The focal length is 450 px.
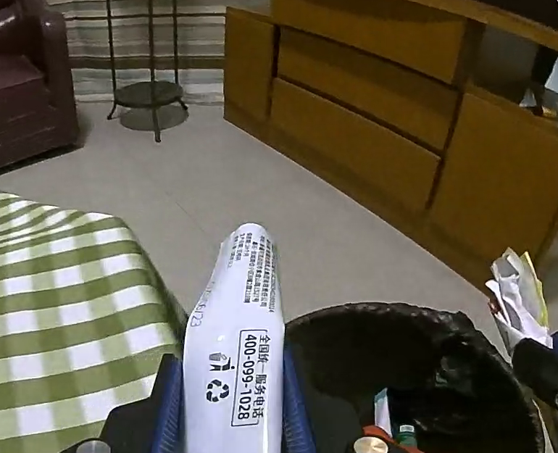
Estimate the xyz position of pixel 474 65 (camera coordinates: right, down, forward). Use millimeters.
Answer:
(455, -372, 909)

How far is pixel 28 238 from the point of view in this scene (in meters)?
0.24

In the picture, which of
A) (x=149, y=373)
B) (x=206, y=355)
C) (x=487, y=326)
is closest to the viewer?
(x=206, y=355)

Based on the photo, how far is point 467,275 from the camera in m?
1.12

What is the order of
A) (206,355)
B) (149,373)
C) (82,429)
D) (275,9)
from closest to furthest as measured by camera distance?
(206,355) < (82,429) < (149,373) < (275,9)

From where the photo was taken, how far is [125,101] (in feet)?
5.29

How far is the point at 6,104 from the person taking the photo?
126.4cm

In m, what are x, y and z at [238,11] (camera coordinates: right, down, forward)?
(-0.126, -0.771, 1.460)

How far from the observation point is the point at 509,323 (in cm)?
17.4

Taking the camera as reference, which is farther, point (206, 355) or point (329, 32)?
point (329, 32)

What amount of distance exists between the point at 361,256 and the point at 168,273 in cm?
50.8

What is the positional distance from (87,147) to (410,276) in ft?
4.07

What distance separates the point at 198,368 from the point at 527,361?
12.8cm

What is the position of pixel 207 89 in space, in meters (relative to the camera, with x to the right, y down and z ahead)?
(-0.304, -0.608, 1.885)

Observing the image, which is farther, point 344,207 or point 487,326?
point 344,207

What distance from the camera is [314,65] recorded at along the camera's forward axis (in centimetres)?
128.8

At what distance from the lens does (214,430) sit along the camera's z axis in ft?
0.34

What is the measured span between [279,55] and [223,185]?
0.47m

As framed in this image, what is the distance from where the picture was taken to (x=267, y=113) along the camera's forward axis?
1.56m

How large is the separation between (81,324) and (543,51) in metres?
1.46

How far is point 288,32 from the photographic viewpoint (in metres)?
1.32

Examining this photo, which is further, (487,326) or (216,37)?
(216,37)

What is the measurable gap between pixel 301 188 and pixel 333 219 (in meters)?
0.18
